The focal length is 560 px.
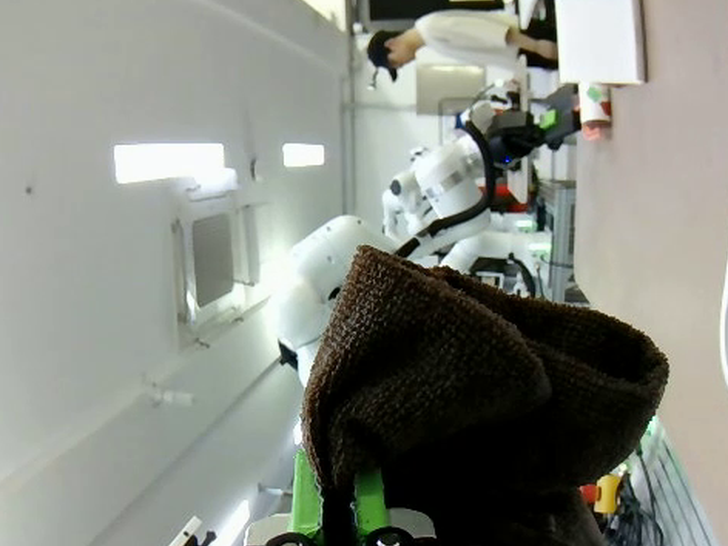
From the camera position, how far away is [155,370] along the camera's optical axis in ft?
9.05

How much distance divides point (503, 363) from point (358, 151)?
228.59 inches

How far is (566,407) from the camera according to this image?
123mm

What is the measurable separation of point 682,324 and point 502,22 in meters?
2.34

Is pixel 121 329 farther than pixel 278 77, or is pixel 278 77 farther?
pixel 278 77

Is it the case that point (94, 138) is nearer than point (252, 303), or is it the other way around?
point (94, 138)

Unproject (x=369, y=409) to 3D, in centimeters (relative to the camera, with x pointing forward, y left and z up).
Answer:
(11.8, -0.1, -2.9)

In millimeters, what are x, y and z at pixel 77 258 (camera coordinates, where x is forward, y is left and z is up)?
(2226, 1236, 78)

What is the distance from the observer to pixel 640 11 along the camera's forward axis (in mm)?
537

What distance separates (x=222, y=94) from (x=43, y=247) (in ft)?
5.85

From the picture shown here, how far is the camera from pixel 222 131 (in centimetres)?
344.1

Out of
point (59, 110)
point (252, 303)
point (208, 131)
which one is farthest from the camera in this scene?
point (252, 303)

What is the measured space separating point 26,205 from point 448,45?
198.4 cm

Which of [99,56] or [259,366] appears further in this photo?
[259,366]

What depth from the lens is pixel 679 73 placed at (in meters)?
0.45

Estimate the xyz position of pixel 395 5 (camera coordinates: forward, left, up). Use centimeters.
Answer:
(594.0, -40.3, 305.5)

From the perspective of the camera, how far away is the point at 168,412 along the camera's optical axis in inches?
111.15

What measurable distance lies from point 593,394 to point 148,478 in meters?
2.92

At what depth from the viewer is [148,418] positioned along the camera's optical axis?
8.659 feet

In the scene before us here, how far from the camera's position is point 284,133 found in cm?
435.3

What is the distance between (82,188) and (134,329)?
756 mm

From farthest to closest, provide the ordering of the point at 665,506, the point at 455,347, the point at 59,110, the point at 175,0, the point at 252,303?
1. the point at 252,303
2. the point at 175,0
3. the point at 59,110
4. the point at 665,506
5. the point at 455,347

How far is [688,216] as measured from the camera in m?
0.44
